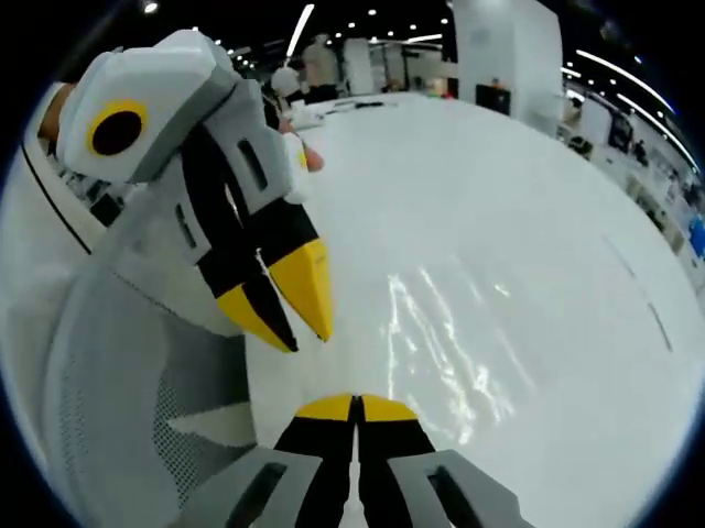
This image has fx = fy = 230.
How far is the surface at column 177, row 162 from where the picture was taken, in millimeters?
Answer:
81 mm
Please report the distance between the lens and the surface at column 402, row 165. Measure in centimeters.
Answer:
39.4 cm
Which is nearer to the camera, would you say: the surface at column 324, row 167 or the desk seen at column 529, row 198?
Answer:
the desk seen at column 529, row 198
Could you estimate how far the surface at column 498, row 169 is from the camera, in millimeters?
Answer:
368 mm
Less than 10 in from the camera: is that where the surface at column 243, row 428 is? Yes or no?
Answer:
yes
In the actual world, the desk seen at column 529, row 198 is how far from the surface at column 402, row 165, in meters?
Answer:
0.244 m
